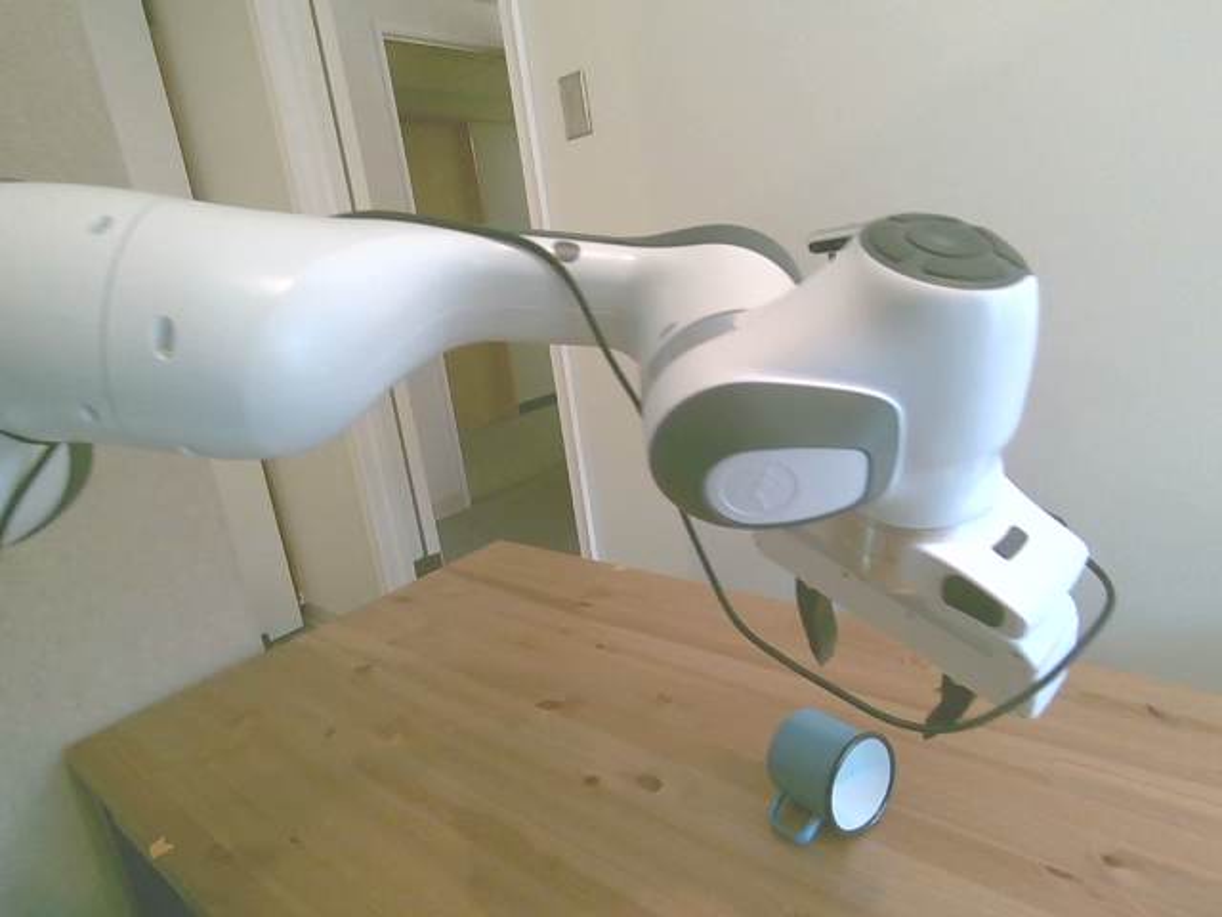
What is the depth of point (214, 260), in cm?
29.3
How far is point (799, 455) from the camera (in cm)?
32.5
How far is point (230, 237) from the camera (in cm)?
30.1
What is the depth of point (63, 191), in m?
0.301
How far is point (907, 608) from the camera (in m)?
0.444
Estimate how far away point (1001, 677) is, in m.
0.413
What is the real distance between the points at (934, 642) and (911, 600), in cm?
2.9
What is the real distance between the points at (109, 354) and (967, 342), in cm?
33.3
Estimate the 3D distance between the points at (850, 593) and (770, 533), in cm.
6.5
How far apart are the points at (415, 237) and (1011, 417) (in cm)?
28.7
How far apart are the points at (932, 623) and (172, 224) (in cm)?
42.4
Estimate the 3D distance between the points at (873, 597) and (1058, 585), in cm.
11.3
